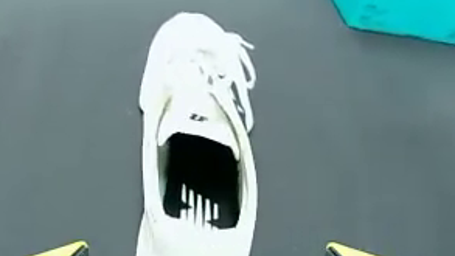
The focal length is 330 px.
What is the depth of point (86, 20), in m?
0.41
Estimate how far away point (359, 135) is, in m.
0.34
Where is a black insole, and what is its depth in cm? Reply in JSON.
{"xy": [207, 174], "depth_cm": 25.9}
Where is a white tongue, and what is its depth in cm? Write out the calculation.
Location: (193, 114)
Endpoints: (163, 116), (232, 128)
Size in the image = √((232 − 163)² + (128 − 116)²) = 70 px
Actual size ≈ 4.7 cm
Depth = focal length × actual size ÷ size in the image = 330 × 4.7 ÷ 70 = 22.2 cm
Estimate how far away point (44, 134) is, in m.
0.31
